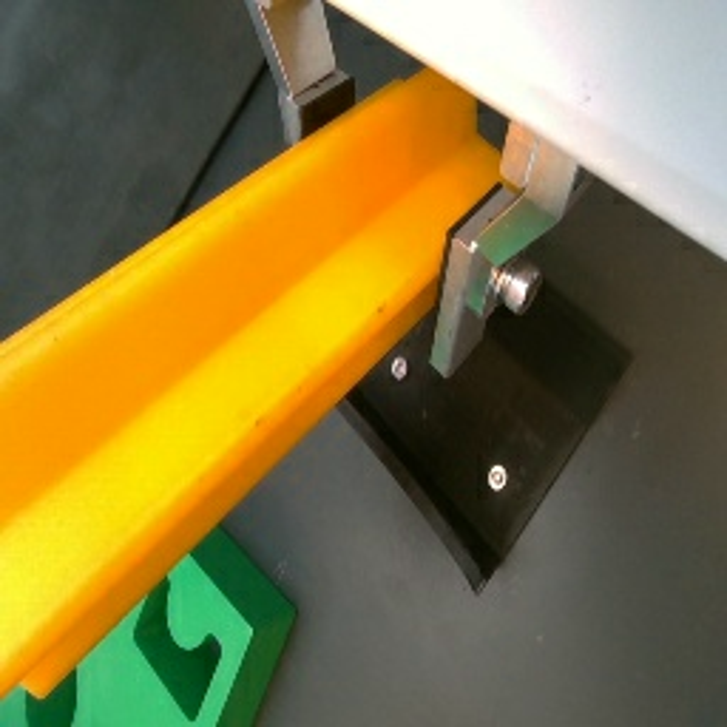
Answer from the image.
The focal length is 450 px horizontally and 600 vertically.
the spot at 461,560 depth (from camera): 8 inches
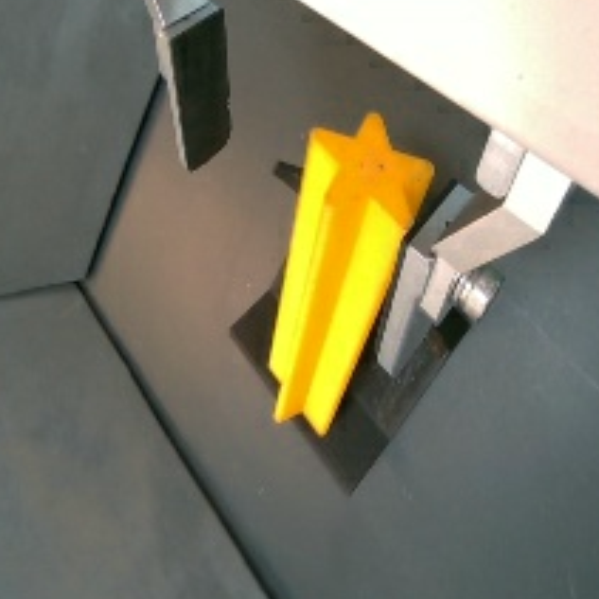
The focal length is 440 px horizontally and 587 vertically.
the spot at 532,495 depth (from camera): 11 inches
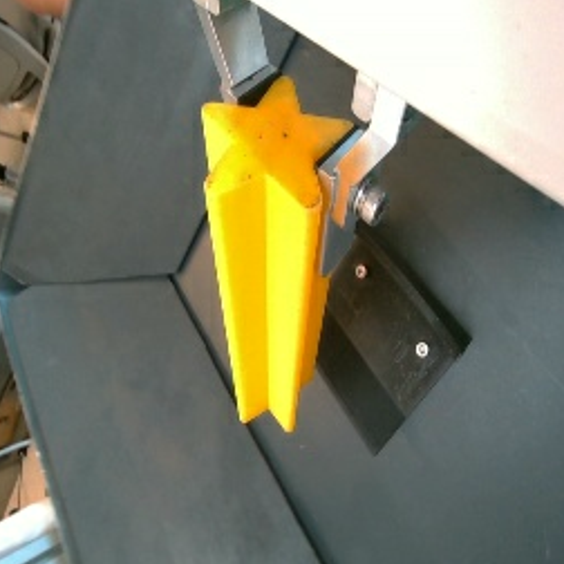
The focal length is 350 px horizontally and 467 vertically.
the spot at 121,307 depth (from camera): 18 inches
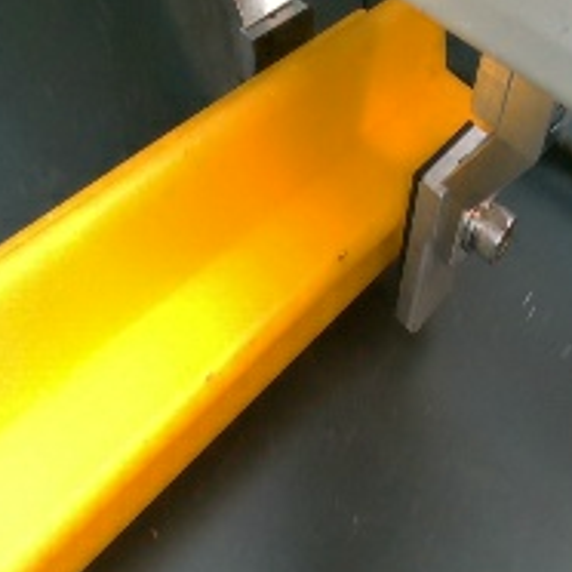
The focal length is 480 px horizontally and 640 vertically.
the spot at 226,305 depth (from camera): 5 inches
